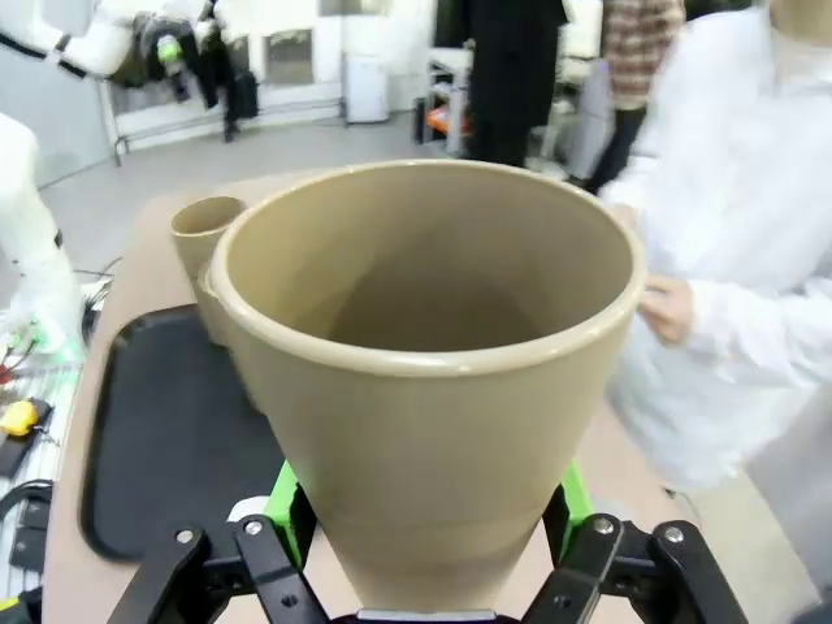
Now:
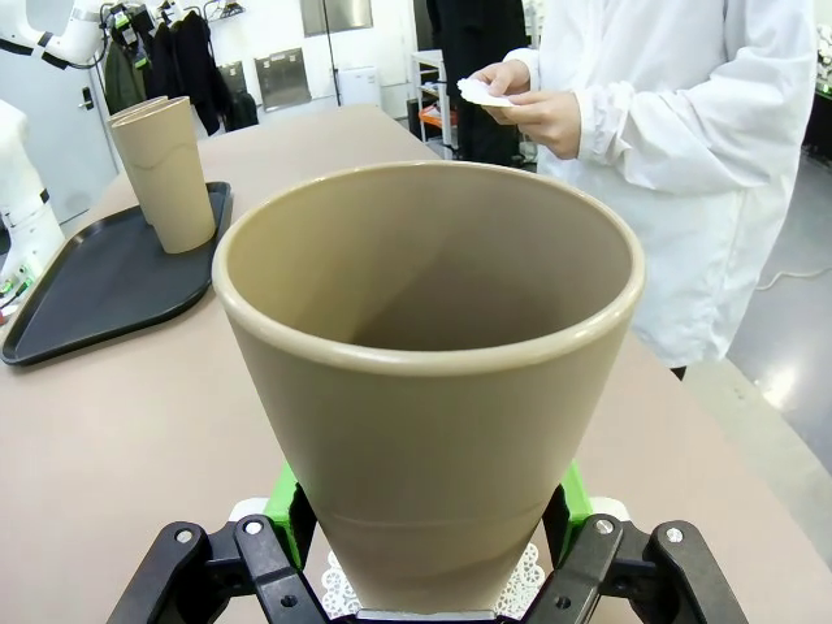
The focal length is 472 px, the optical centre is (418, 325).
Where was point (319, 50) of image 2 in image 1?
[330, 32]
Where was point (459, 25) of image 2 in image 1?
[493, 44]
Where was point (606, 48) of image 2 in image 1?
[723, 232]
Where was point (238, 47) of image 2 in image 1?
[247, 21]
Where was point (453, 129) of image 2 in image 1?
[461, 136]
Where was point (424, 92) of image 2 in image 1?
[435, 94]
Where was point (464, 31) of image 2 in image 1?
[497, 52]
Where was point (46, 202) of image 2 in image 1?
[60, 247]
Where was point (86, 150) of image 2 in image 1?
[77, 112]
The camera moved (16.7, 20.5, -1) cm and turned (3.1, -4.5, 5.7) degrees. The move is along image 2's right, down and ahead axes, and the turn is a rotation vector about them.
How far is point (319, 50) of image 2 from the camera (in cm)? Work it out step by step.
Same point in image 1: (330, 32)
Lens distortion: too large to triangulate
Estimated depth ≈ 360.9 cm
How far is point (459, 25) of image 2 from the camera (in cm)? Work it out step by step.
Same point in image 1: (493, 44)
Lens distortion: too large to triangulate
Estimated depth ≈ 187.1 cm
